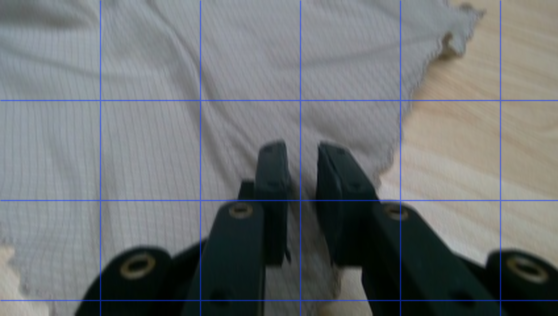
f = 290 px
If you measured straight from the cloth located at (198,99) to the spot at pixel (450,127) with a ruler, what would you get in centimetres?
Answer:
11.4 cm
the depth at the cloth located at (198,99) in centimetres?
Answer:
13.0 cm
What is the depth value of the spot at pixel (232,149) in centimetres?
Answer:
11.6 cm
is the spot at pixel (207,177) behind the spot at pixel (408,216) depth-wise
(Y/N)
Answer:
Y
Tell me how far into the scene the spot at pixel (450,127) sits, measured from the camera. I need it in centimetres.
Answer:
12.7 cm
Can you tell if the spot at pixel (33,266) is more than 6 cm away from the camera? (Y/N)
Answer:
Y
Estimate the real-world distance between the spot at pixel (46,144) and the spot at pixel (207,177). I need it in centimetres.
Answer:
7.1 cm
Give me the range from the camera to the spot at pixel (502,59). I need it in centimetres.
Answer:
14.6 cm
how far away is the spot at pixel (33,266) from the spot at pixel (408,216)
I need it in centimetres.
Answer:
12.2 cm
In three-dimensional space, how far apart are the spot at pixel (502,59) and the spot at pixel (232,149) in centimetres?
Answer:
14.5 cm
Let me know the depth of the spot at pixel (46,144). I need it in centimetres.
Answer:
11.9 cm
